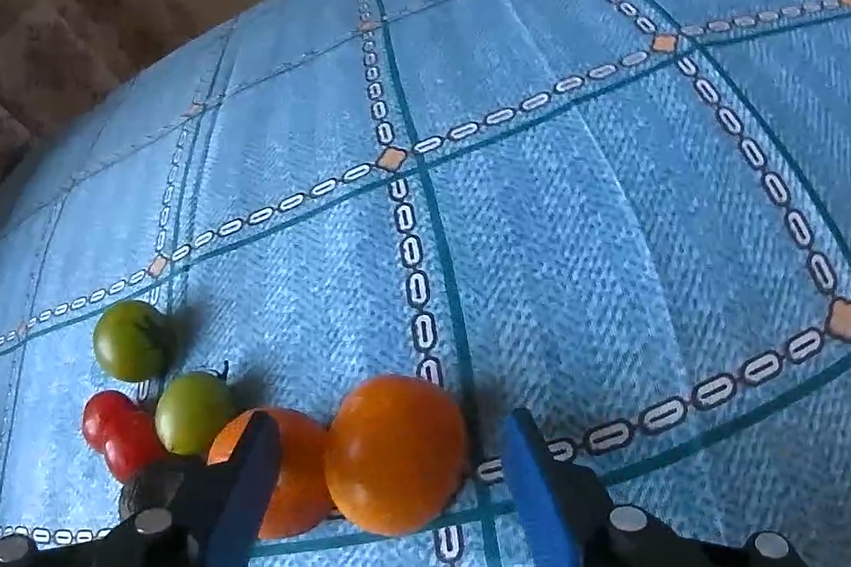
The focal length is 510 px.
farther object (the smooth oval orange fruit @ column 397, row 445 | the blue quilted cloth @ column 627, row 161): blue quilted cloth
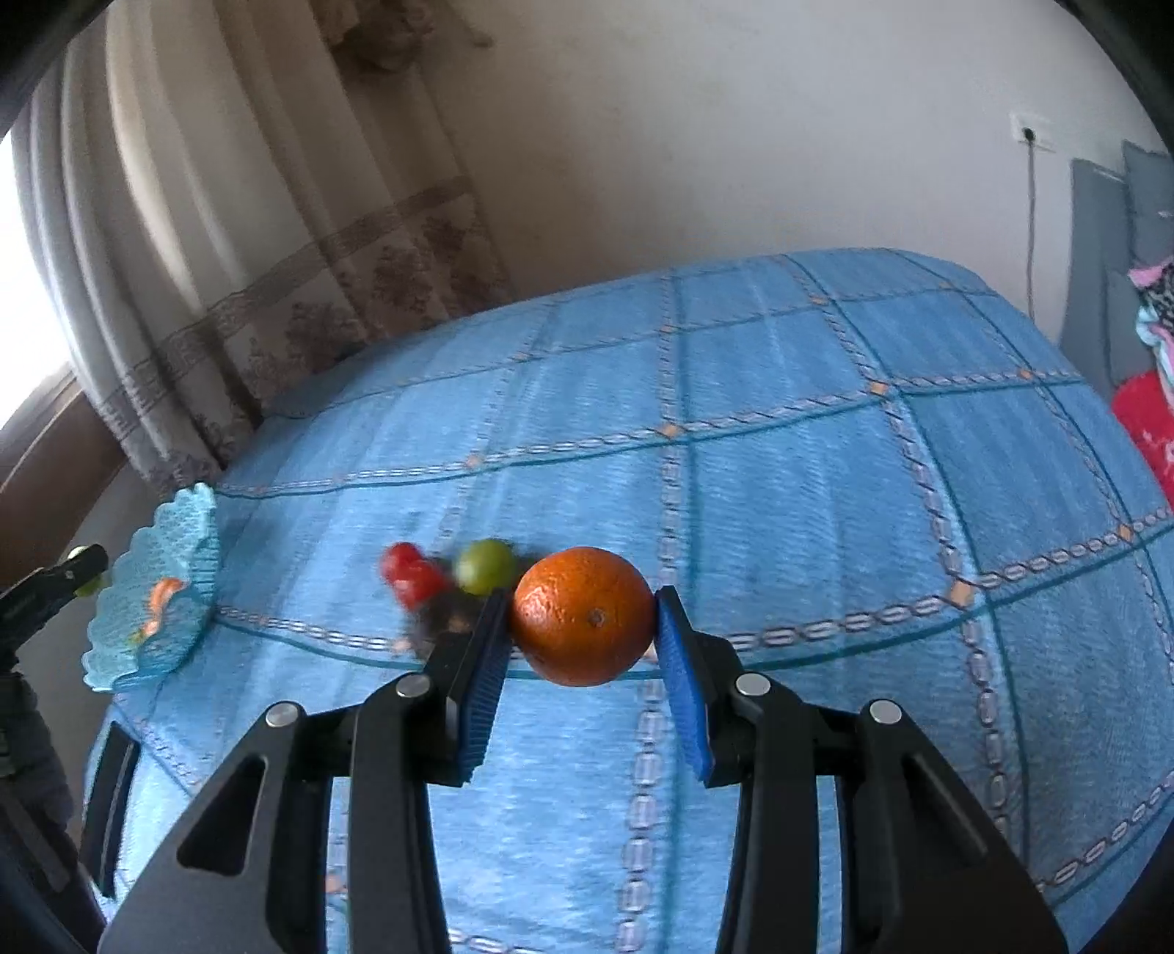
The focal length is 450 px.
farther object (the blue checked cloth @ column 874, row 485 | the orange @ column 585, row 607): blue checked cloth
